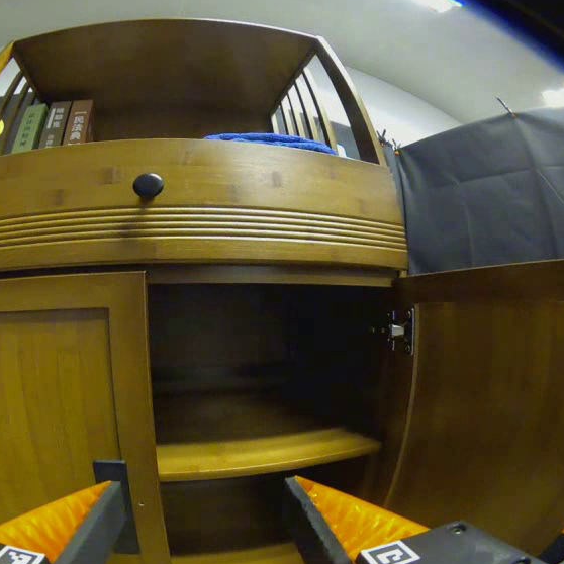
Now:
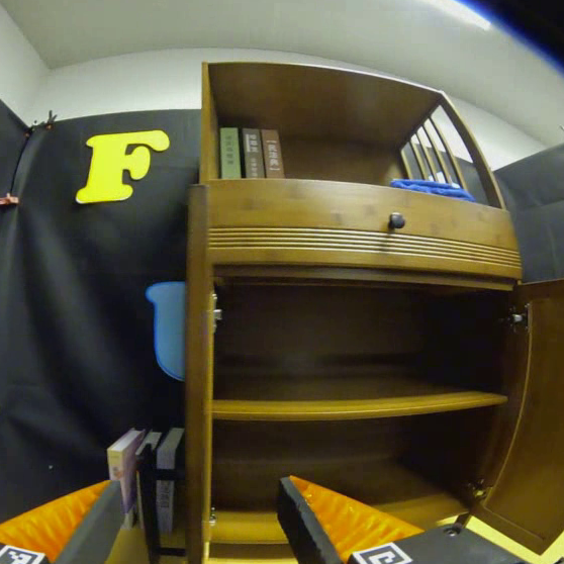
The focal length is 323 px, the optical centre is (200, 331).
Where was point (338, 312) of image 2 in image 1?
[156, 316]
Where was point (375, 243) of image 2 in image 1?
[108, 225]
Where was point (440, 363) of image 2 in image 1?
[296, 377]
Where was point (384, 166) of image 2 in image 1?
hidden
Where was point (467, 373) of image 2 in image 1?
[325, 397]
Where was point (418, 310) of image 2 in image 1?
[271, 309]
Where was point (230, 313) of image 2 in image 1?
hidden
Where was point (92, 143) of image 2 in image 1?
out of view
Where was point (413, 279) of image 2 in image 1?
[178, 277]
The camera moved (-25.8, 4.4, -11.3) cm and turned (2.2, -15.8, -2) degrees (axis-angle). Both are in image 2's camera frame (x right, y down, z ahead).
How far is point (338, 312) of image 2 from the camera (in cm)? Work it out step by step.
In image 1: (156, 316)
Lens distortion: too large to triangulate
Estimated depth ≈ 76.9 cm
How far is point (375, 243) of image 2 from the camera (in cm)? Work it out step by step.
In image 1: (108, 225)
Lens distortion: too large to triangulate
Estimated depth ≈ 40.7 cm
